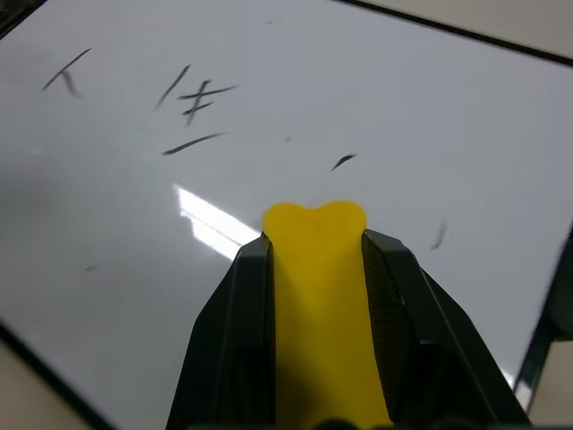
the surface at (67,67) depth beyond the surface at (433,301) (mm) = 131
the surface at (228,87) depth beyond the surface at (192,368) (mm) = 123
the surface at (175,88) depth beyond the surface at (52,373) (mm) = 59
